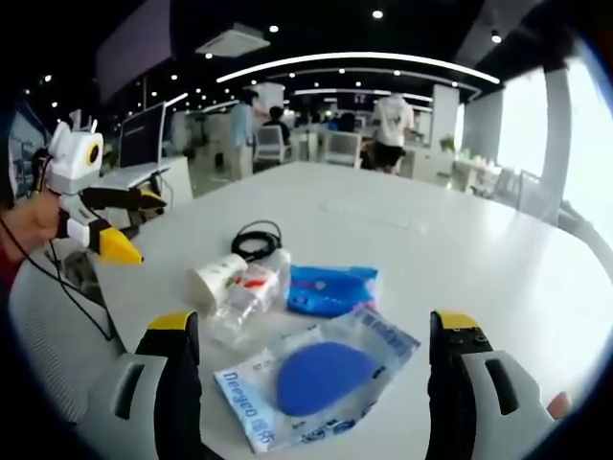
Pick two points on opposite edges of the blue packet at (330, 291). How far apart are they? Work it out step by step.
True size ≈ 12.7 cm
Edge pixels: (288, 291), (374, 292)
Size in the image = sqrt((374 - 288)^2 + (292 - 291)^2) = 86 px
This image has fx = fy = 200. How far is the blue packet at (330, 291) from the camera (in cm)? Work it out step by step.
Distance from the camera = focal length * true size / size in the image = 200 * 12.7 / 86 = 29.5 cm
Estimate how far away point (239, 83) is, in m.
4.306
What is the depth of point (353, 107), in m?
2.810
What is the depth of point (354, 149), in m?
2.372
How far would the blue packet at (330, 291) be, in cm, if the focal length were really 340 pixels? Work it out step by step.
Distance from the camera = focal length * true size / size in the image = 340 * 12.7 / 86 = 50.2 cm
